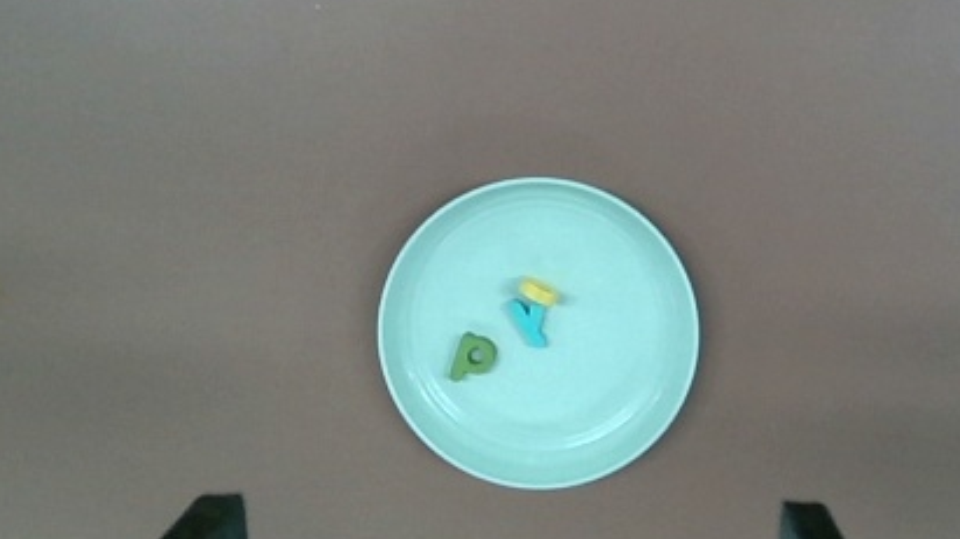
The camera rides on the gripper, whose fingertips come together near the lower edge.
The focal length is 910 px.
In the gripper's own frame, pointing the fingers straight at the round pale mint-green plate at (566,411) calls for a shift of 0.6 cm to the right and 13.0 cm down.
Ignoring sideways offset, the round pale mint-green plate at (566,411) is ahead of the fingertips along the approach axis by 40.8 cm.
